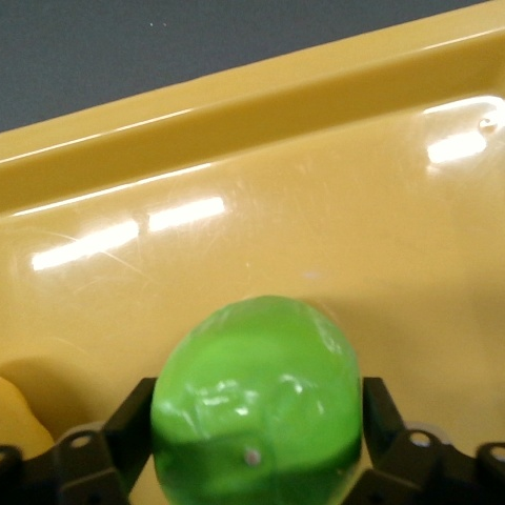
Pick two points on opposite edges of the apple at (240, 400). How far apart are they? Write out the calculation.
Real size ≈ 6.6 cm
Edge pixels: (153, 400), (362, 400)
Apparent size = 362 - 153 = 209 px
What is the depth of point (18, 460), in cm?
10.2
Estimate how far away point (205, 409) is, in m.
0.117
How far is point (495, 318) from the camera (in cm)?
17.6
